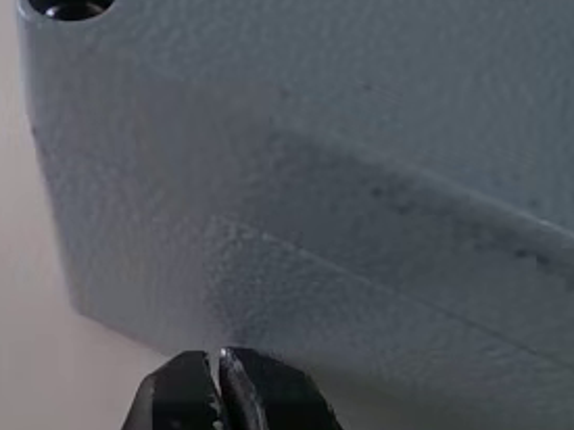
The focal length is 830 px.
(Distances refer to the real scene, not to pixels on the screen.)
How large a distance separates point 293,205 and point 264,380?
1.6cm

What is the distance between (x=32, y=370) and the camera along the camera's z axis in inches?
4.21

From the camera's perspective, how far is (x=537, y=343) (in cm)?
7.6

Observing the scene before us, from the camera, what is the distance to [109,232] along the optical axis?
0.295 feet

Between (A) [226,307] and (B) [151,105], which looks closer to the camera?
(B) [151,105]

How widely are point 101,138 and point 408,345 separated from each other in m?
0.036

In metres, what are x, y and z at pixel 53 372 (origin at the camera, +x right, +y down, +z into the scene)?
(-0.032, 0.021, 0.107)

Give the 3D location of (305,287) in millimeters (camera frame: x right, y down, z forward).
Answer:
(2, 7, 82)

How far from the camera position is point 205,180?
77 mm

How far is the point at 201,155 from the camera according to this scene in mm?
74

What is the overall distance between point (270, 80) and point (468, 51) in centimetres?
1.7

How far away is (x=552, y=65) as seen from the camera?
0.247 ft

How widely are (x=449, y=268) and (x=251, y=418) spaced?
2.1 centimetres

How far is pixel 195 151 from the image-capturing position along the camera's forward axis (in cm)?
7.4

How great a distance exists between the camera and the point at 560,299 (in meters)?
0.071

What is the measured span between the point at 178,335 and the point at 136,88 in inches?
1.65

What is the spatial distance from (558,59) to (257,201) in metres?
0.028

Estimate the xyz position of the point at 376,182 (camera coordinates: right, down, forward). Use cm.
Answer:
(0.7, -0.2, 6.8)

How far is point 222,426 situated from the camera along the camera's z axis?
0.071m

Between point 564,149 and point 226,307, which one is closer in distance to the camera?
point 564,149
